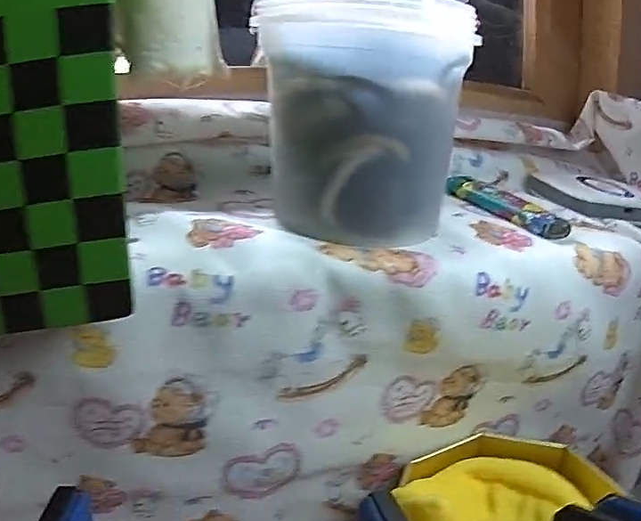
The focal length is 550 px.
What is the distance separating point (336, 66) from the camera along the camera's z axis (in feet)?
0.647

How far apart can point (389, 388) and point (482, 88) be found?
260mm

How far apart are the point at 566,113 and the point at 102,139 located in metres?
0.396

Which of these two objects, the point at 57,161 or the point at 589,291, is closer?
the point at 57,161

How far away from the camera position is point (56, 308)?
14.6 cm

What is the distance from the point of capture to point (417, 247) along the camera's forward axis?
23.2 centimetres

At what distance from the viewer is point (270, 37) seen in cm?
20.8

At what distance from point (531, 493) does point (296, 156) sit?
198 millimetres

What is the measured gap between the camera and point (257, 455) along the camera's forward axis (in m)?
0.217

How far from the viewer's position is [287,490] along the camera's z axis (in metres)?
0.233

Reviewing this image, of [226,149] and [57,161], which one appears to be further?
[226,149]

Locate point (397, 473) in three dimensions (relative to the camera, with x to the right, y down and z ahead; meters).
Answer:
(0.041, 0.103, 0.256)

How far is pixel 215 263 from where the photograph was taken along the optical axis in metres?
0.195

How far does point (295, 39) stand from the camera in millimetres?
198

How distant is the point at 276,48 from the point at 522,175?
20.8cm

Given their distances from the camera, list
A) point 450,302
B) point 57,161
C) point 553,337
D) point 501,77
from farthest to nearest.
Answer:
point 501,77, point 553,337, point 450,302, point 57,161

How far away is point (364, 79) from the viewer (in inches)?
7.81

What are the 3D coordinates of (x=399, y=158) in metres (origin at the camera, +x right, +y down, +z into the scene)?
(0.032, -0.041, 0.215)

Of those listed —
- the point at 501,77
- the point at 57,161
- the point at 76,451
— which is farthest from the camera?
the point at 501,77

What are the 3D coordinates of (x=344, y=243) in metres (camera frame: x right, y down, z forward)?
(0.010, -0.007, 0.225)

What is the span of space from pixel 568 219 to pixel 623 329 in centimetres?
7.2

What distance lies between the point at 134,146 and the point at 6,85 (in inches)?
5.85

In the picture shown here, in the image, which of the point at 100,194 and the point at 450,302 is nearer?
the point at 100,194
